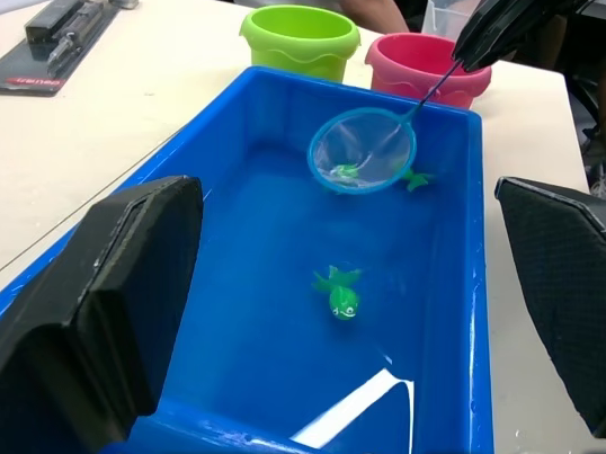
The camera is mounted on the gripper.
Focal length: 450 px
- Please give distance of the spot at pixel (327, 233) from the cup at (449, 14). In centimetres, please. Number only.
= 29.5
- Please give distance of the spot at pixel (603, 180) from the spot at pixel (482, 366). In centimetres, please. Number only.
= 152.5
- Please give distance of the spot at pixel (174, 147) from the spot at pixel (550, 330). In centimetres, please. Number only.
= 23.1
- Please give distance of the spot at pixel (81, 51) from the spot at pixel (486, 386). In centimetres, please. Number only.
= 58.1
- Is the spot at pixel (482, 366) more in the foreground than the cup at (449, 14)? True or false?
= true
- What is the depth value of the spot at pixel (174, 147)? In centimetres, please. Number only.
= 26.3
